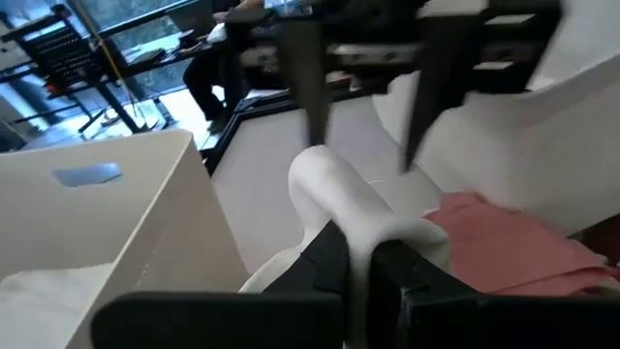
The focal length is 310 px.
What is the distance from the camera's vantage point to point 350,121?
2.079 ft

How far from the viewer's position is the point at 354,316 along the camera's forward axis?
0.269 ft

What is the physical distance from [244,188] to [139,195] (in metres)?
0.243

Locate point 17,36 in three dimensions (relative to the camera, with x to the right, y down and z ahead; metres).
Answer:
(-1.940, -0.933, 2.049)

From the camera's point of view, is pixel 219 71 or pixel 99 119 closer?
pixel 219 71

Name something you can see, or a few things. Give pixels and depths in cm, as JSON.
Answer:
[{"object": "white garment", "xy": [360, 228], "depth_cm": 8.2}]

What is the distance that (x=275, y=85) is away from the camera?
0.220m

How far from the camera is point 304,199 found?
4.37 inches

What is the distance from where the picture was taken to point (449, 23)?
0.151 meters

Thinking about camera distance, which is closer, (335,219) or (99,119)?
(335,219)

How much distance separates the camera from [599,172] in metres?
0.246

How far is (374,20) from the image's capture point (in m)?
0.177

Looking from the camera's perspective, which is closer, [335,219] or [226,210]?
[335,219]

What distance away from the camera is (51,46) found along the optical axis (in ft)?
6.824

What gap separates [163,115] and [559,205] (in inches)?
145.60

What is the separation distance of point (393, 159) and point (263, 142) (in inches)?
11.49

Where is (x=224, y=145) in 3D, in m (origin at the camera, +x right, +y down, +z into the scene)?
(-0.200, -0.073, 0.708)
